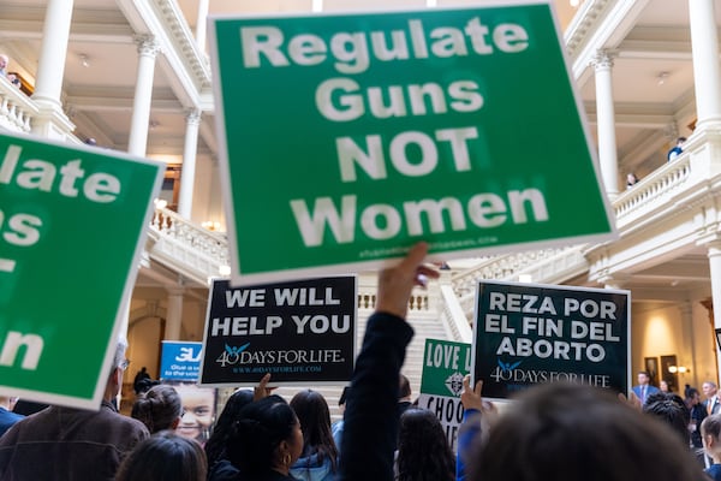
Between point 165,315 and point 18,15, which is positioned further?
point 165,315

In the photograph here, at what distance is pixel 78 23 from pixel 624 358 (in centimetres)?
1481

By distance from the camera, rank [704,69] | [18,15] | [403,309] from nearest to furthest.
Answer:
[403,309], [704,69], [18,15]

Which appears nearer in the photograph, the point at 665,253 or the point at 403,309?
the point at 403,309

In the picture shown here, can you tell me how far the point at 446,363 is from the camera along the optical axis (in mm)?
5211

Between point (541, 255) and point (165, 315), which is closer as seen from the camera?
point (541, 255)

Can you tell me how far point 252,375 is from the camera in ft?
12.8

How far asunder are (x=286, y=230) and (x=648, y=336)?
19.8 metres

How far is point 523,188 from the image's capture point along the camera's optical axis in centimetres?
163

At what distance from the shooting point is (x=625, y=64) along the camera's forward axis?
57.2 ft

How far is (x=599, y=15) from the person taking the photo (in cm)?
1596

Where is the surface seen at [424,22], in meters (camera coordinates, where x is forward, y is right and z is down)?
(1.74, 0.16, -0.55)

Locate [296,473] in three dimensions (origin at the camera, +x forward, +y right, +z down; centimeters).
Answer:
(331, -31, 111)

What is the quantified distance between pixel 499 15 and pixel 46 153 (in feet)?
3.91

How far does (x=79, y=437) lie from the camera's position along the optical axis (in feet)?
7.68

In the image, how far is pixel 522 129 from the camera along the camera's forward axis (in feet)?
5.52

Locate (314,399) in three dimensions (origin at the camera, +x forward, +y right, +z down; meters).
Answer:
(3.60, -0.24, 0.83)

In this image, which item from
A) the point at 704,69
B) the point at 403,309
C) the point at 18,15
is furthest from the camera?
the point at 18,15

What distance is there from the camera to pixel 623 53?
52.7 feet

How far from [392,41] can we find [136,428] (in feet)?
5.21

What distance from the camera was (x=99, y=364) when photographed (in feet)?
5.14

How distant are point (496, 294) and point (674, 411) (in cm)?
107

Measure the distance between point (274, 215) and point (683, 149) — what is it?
11.7 metres
